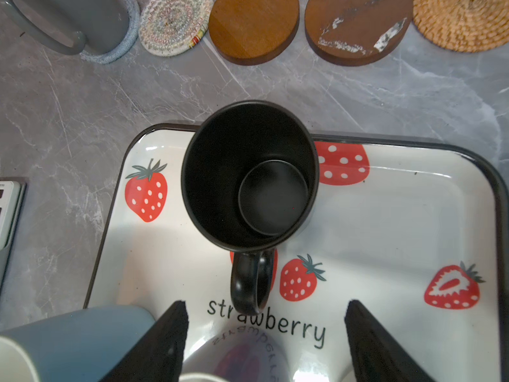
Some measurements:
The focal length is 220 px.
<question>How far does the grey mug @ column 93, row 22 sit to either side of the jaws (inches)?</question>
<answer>Best guess: 8.1 in to the left.</answer>
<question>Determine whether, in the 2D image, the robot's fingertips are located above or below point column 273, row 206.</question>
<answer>The robot's fingertips appear below point column 273, row 206 in the 2D image.</answer>
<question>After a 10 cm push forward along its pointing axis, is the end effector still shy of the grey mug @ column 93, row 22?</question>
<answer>yes</answer>
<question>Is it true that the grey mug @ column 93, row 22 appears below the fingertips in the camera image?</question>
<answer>No.</answer>
